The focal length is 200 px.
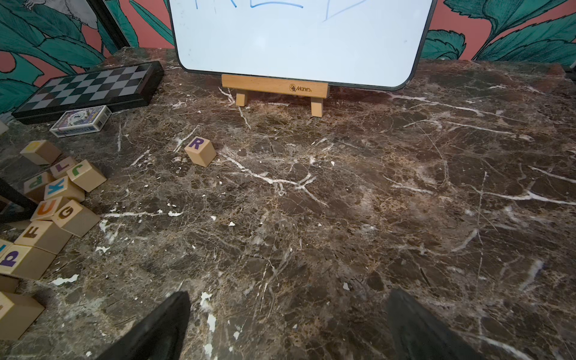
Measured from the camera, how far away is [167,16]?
57.3 centimetres

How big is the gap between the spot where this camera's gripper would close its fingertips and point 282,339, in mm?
123

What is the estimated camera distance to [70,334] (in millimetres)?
206

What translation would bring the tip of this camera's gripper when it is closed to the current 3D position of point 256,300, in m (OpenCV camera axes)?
(-0.031, 0.059, 0.112)

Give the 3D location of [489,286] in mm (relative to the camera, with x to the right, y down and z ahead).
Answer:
(198, 91, 195)

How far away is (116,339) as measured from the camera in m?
0.199

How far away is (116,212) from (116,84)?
0.325 m

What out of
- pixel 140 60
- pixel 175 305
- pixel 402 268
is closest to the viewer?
pixel 175 305

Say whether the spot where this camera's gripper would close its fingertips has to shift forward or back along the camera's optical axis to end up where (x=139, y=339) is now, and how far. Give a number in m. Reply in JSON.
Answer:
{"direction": "back", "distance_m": 0.029}

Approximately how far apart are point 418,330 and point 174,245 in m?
0.258

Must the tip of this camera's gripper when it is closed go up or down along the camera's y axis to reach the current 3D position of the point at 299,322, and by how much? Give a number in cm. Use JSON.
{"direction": "down", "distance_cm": 7.2}

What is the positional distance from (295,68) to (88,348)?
0.410 metres

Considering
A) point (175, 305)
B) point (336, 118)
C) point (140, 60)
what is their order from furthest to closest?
point (140, 60)
point (336, 118)
point (175, 305)

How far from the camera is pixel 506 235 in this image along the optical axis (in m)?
0.219

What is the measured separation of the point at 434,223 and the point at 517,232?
0.082 m

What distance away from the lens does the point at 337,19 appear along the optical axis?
0.936ft

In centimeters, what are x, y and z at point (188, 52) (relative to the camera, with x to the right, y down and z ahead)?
(-17.8, -22.9, 37.2)

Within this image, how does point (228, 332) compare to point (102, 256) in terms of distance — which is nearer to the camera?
point (228, 332)

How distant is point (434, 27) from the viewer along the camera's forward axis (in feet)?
1.406

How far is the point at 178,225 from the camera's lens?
0.265 metres

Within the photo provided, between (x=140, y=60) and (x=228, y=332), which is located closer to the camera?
(x=228, y=332)

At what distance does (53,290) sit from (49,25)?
26.76 inches

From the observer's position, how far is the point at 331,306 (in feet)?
0.649

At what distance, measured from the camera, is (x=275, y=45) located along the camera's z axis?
0.323 meters

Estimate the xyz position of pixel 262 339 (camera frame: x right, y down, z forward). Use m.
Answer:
(-0.021, 0.134, 0.188)

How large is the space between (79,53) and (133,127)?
0.446 m
